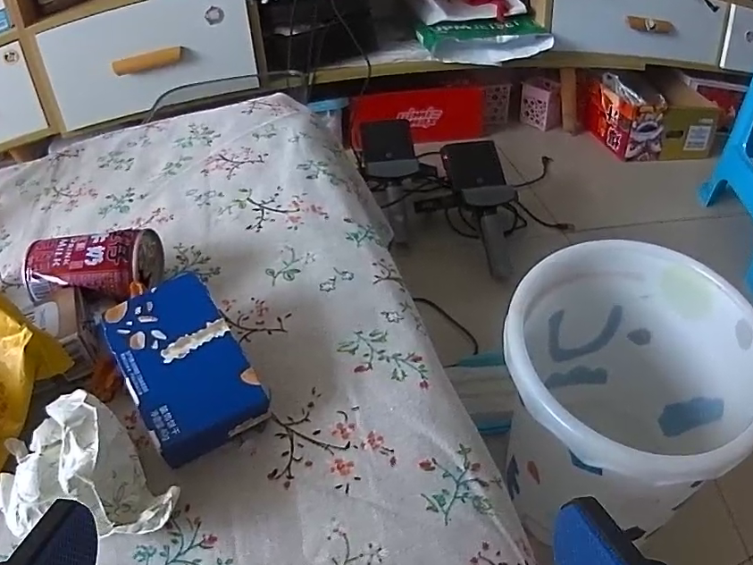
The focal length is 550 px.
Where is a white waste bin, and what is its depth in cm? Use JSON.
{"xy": [643, 368], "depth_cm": 41.4}
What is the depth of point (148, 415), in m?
0.248
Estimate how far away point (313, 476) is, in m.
0.251
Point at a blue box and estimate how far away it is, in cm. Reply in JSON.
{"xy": [191, 381], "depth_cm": 25.9}
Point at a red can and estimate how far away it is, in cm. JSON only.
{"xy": [102, 264], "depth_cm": 30.9}
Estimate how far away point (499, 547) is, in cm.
21.6
